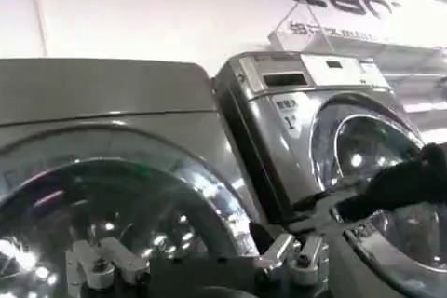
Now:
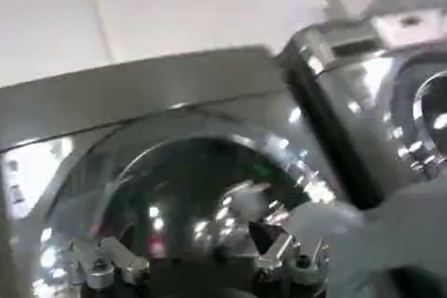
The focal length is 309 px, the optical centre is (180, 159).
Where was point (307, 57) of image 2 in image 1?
[241, 81]
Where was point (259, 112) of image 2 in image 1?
[188, 129]
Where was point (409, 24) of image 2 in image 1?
[333, 67]
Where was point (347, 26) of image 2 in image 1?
[279, 59]
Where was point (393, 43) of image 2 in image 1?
[318, 81]
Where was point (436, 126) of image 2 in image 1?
[351, 164]
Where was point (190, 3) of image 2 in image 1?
[142, 18]
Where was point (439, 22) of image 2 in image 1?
[356, 70]
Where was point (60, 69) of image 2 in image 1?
hidden
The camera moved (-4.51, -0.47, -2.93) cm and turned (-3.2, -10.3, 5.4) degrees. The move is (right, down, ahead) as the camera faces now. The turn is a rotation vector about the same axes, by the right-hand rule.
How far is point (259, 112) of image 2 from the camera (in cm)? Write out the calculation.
Match in image 1: (188, 129)
Lens distortion: small
With the camera's turn undone = (188, 129) rotated by (3.2, 10.3, -5.4) degrees = (241, 107)
Shift in x = 241 - 259 = -18 px
Pixels from centre = 241 - 180 = 61 px
Depth = (focal length * move right - pixels from centre * move ahead) / shift = (309 * (-4.51) - 61 * (-2.93)) / (-18) = (-1393.59 - (-178.73)) / (-18) = -1214.86 / (-18) = 67.5 cm
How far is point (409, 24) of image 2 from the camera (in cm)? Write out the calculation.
Match in image 1: (333, 67)
Lens distortion: small
With the camera's turn undone = (333, 67) rotated by (3.2, 10.3, -5.4) degrees = (402, 17)
Shift in x = 402 - 409 = -7 px, too small to triangulate
Estimated depth ≈ 87.9 cm
